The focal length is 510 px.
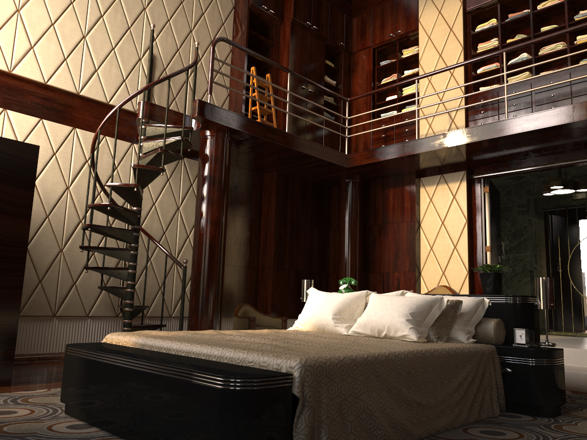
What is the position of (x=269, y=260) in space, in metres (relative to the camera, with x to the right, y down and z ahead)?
(-0.30, 0.50, 6.26)

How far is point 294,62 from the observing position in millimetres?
6530

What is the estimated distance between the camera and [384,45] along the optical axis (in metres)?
7.08

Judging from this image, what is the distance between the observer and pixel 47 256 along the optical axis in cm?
455

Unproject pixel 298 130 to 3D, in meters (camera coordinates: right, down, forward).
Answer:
(0.07, -1.14, 6.48)

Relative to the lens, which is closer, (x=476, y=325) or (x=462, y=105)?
(x=476, y=325)

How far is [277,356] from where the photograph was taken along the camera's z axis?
6.03ft

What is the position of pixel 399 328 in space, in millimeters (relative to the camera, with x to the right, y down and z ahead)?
(577, 589, 2758)

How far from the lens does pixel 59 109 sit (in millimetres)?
4841

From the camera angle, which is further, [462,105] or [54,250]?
[462,105]

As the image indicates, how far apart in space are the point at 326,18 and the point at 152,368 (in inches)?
244

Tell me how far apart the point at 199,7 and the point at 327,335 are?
4697 mm

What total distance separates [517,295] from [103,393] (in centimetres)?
240

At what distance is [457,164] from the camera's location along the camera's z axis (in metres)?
5.82

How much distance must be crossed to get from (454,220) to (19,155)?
447 cm

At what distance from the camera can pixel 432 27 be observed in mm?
6443

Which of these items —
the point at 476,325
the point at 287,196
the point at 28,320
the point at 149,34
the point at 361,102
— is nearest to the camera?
the point at 476,325

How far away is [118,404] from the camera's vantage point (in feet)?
6.69

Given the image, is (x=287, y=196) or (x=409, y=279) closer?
(x=409, y=279)

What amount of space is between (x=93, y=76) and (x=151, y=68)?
581mm

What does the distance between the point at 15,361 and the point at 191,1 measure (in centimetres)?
429

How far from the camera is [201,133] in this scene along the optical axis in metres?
4.94

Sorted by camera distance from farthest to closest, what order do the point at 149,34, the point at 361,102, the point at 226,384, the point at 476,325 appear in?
the point at 361,102 → the point at 149,34 → the point at 476,325 → the point at 226,384
